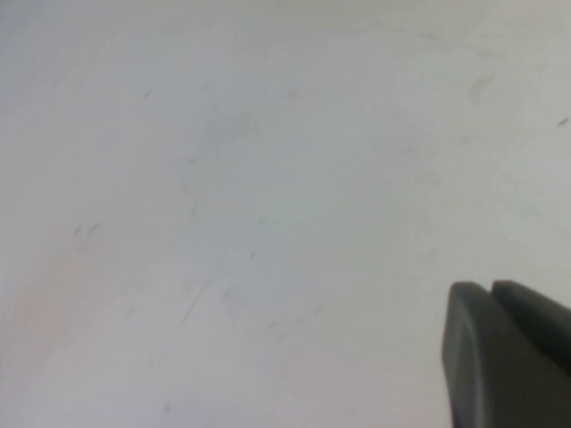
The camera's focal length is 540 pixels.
I'm trying to tell which is farther from the camera, the spot at pixel (x=275, y=300) or the spot at pixel (x=98, y=127).
The spot at pixel (x=98, y=127).
the spot at pixel (x=259, y=43) or the spot at pixel (x=136, y=358) nearer to camera
The spot at pixel (x=136, y=358).
Checking: how far is the spot at pixel (x=376, y=298) from my camera right now in centimeters?
24.7 centimeters.
Estimate the real-world distance between the spot at pixel (x=136, y=358) and the spot at pixel (x=83, y=250). Measure in centimeters.
8.6 centimeters.
How far do you reckon the spot at pixel (x=98, y=127) is from the spot at pixel (x=259, y=43) in centimeters?
13.0 centimeters.
